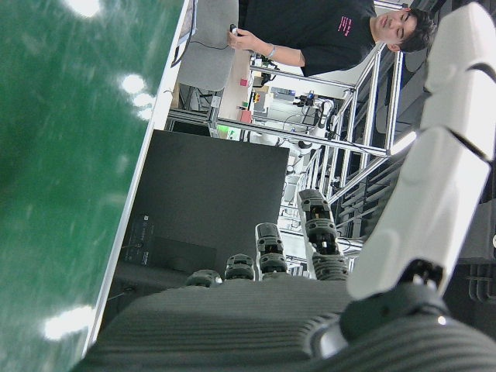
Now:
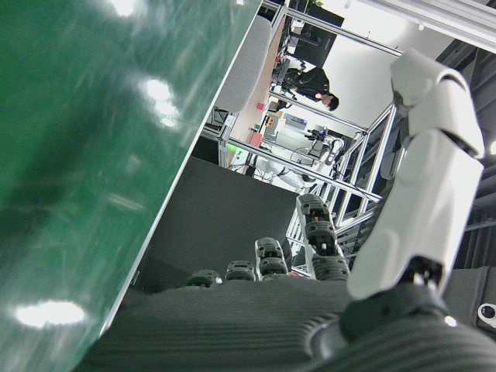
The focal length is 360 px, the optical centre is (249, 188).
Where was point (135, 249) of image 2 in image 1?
[119, 201]
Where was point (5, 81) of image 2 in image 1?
out of view
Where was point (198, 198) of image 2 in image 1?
[191, 172]
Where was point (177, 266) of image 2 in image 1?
[183, 240]
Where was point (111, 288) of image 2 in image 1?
[103, 239]
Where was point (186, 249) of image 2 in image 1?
[189, 223]
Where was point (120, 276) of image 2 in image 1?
[109, 227]
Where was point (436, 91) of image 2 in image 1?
moved
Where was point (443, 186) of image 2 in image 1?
moved
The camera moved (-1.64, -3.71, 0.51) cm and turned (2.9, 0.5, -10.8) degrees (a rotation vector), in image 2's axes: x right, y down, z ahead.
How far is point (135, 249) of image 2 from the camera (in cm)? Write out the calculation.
In image 1: (119, 201)
Lens distortion: small
Without the rotation = (119, 201) rotated by (-2.9, -0.5, 10.8) degrees = (113, 194)
Shift in y = 194 − 249 = -55 px
Pixels from centre = 194 − 188 = 6 px
Depth = (focal length × move down − pixels from centre × move ahead) / shift = (360 × (-3.71) − 6 × 0.51) / (-55) = (-1335.6 − 3.06) / (-55) = -1338.66 / (-55) = 24.3 cm
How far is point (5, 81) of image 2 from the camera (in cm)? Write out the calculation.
In image 1: out of view, so can't triangulate
Depth ≈ 8.4 cm
